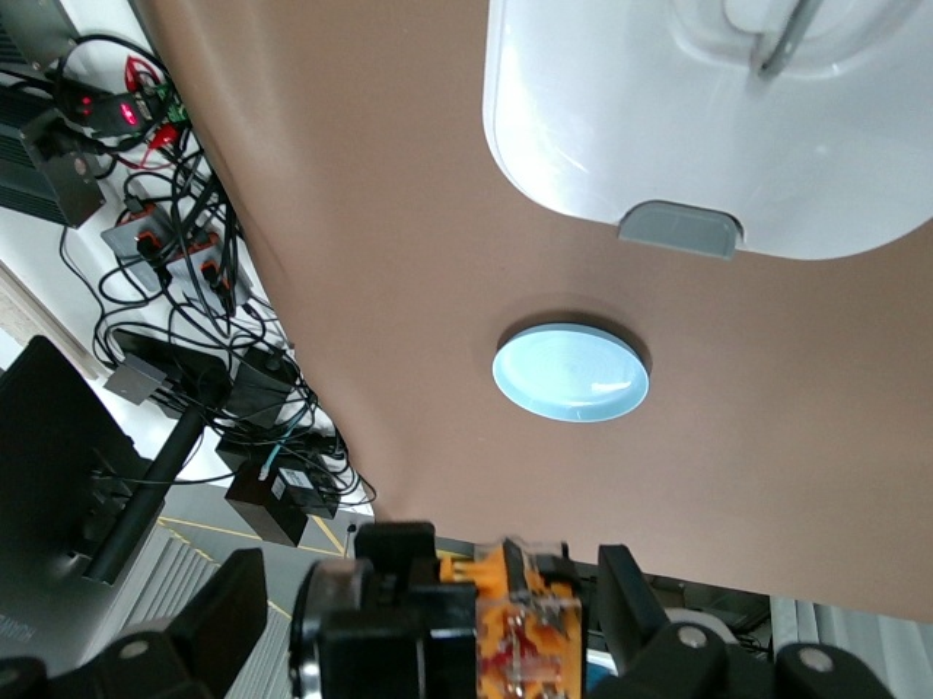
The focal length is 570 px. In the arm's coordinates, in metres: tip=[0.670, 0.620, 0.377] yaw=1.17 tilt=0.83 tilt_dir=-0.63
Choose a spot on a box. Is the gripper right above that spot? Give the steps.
Box: pixel (627, 117)
Going straight down, the gripper lands at: (432, 556)
Error right in the picture ≈ 0.039 m
Error up in the picture ≈ 0.018 m
Picture right, in the arm's axes = (cos(yaw), sin(yaw)) = (cos(1.17), sin(1.17)) = (0.390, 0.921)
Picture up, in the arm's axes = (-sin(yaw), cos(yaw)) = (-0.921, 0.390)
Move = error right · picture right + error up · picture up = 0.039 · (0.390, 0.921) + 0.018 · (-0.921, 0.390) = (-0.001, 0.043) m
Target = tip + move = (0.670, 0.620) + (-0.001, 0.043) = (0.669, 0.663) m
Length of the move = √((-0.001)² + 0.043²) = 0.043 m
Lined up (within 0.02 m)? 0.043 ≥ 0.02, so no
